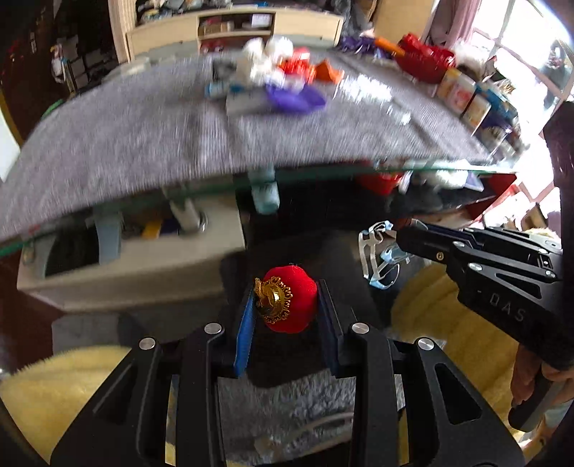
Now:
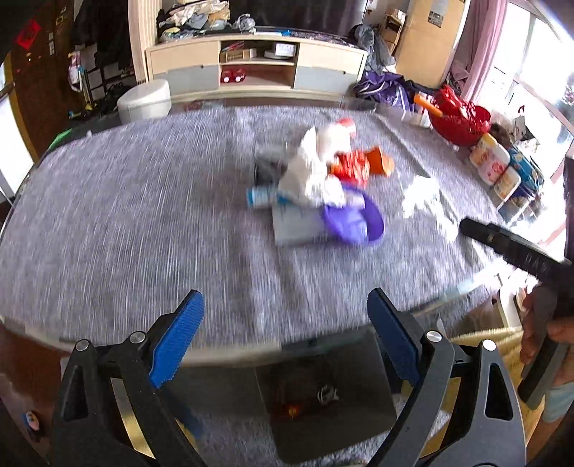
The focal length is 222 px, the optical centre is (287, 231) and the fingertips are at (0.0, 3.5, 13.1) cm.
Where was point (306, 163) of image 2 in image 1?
[250, 56]
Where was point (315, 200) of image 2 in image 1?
[257, 81]
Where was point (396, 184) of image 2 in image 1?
[346, 88]
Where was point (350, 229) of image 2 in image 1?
[292, 102]
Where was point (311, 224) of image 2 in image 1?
[257, 101]
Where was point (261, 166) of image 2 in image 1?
[219, 70]
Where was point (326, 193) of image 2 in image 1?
[268, 76]
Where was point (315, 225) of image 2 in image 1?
[261, 102]
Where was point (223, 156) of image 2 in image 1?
[192, 80]
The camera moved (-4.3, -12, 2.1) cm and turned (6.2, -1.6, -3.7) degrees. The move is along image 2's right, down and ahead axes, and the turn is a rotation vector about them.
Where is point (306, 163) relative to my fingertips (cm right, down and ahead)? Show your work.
Same point in image 1: (250, 56)
Lens distortion: too large to triangulate
Estimated depth ≈ 19.2 cm
Right of the camera = (x − centre x) × depth / focal length = (306 − 287) × 19.2 / 222 = 1.6 cm
Down from the camera = (y − centre y) × depth / focal length = (163 − 231) × 19.2 / 222 = -5.9 cm
Offset = (right, down, depth) − fingertips = (1.6, -5.9, 19.2) − (0.0, 3.5, 13.1) = (1.6, -9.4, 6.1) cm
Between the fingers? no
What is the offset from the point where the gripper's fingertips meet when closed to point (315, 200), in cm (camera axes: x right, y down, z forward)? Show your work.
Same point in image 1: (257, 81)
Lens distortion: too large to triangulate
Estimated depth ≈ 20.6 cm
Right of the camera = (x − centre x) × depth / focal length = (315 − 287) × 20.6 / 222 = 2.6 cm
Down from the camera = (y − centre y) × depth / focal length = (200 − 231) × 20.6 / 222 = -2.9 cm
Offset = (right, down, depth) − fingertips = (2.6, -2.9, 20.6) − (0.0, 3.5, 13.1) = (2.6, -6.4, 7.5) cm
Between the fingers? no
